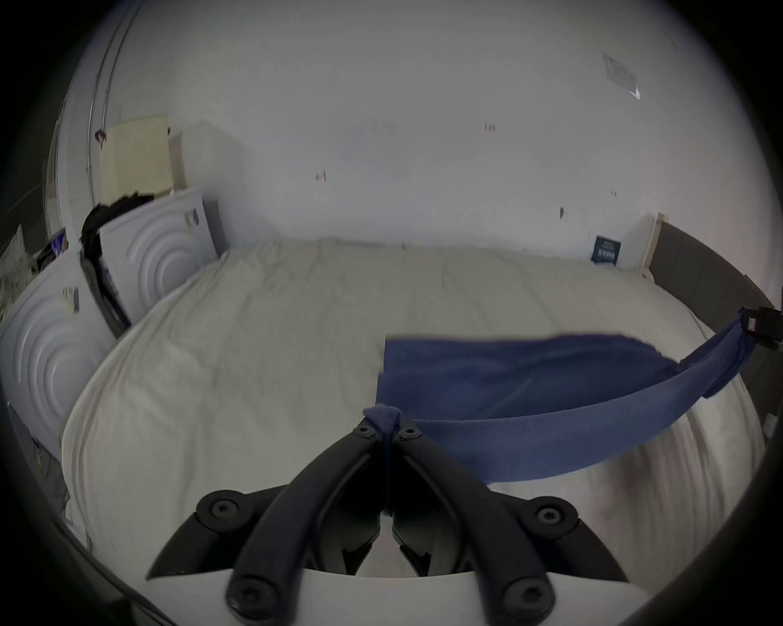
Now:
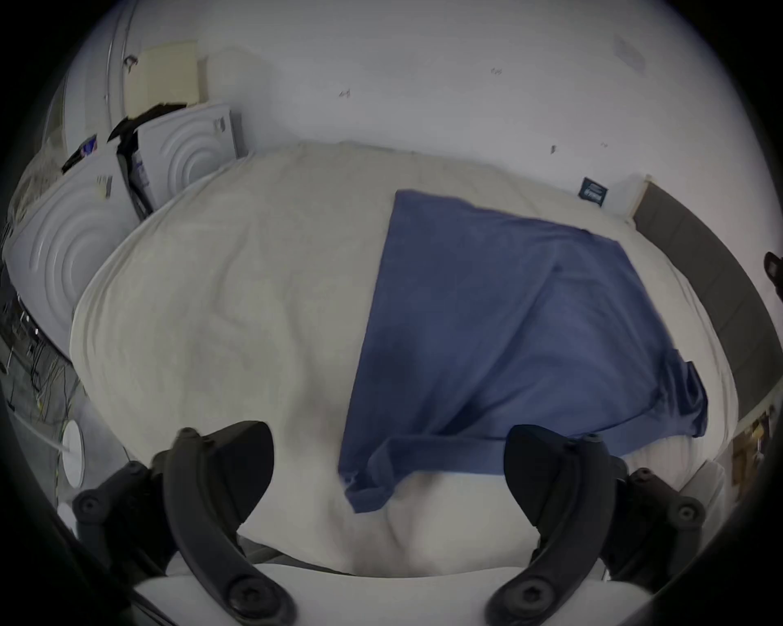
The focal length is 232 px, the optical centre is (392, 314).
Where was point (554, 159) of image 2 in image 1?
[561, 224]
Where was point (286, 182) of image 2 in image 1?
[238, 336]
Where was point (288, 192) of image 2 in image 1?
[237, 364]
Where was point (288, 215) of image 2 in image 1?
[231, 423]
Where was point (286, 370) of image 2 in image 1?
out of view
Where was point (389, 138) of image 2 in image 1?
[374, 226]
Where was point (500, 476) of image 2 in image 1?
out of view
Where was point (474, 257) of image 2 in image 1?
hidden
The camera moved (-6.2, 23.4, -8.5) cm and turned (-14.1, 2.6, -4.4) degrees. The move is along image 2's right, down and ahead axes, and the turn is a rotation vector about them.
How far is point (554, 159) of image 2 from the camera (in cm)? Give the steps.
In image 1: (561, 224)
Lens distortion: too large to triangulate
Depth ≈ 76.0 cm
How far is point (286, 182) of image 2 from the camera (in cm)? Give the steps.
In image 1: (238, 336)
Lens distortion: too large to triangulate
Depth ≈ 45.0 cm
